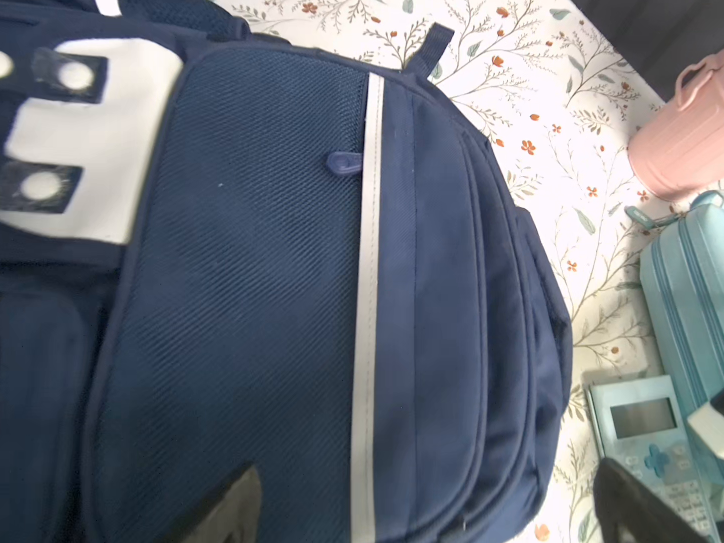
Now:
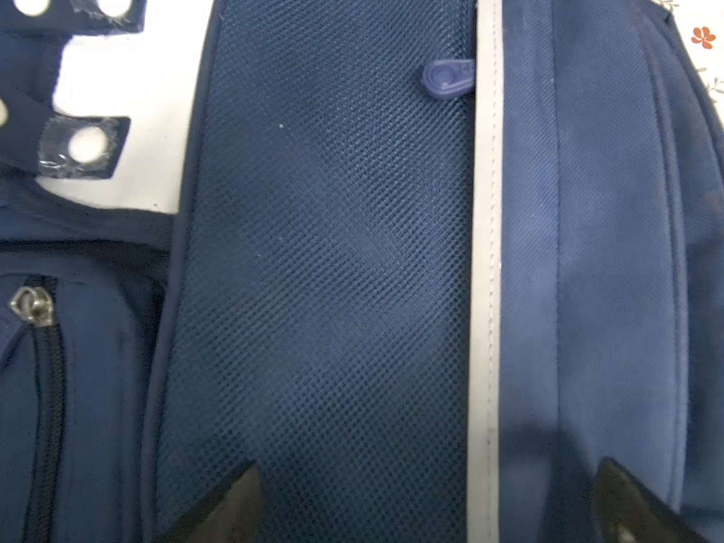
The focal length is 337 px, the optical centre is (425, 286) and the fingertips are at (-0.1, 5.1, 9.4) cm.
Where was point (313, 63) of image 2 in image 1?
[247, 143]
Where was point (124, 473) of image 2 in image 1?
[62, 442]
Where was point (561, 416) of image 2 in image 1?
[418, 379]
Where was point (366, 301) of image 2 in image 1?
[281, 307]
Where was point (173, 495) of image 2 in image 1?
[113, 452]
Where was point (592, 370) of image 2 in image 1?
[433, 347]
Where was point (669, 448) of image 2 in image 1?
[478, 392]
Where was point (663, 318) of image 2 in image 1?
[473, 313]
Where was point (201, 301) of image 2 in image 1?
[147, 308]
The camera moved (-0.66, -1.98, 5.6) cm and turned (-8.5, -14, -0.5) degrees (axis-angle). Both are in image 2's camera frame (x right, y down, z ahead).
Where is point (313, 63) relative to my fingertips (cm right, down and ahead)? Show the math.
Match in image 1: (247, 143)
Lens distortion: small
Without the rotation = (247, 143) rotated by (8.5, 14, 0.5) degrees = (335, 95)
Parallax in y = 95 − 63 = 32 px
Pixels from centre = 95 − 286 = -191 px
Depth = (focal length × move down − pixels from centre × move ahead) / parallax = (337 × (-1.98) − (-191) × 5.6) / 32 = (-667.26 − (-1069.6)) / 32 = 402.34 / 32 = 12.6 cm
Right of the camera ≈ -4.2 cm
Down from the camera ≈ -7.8 cm
Offset = (right, down, depth) − fingertips = (-4.2, -7.8, 12.6) − (-0.1, 5.1, 9.4) = (-4.1, -12.9, 3.2) cm
If I closed now, would that point be between the fingertips? no
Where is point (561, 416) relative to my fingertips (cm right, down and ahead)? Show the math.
Match in image 1: (418, 379)
Lens distortion: small
Without the rotation = (418, 379) rotated by (8.5, 14, 0.5) degrees = (500, 329)
Parallax in y = 329 − 416 = -87 px
Pixels from centre = 329 − 286 = 43 px
Depth = (focal length × move down − pixels from centre × move ahead) / parallax = (337 × (-1.98) − 43 × 5.6) / (-87) = (-667.26 − 240.8) / (-87) = -908.06 / (-87) = 10.4 cm
Right of the camera ≈ 4.2 cm
Down from the camera ≈ 3.8 cm
Offset = (right, down, depth) − fingertips = (4.2, 3.8, 10.4) − (-0.1, 5.1, 9.4) = (4.3, -1.3, 1.0) cm
If I closed now, would that point be between the fingertips? maybe
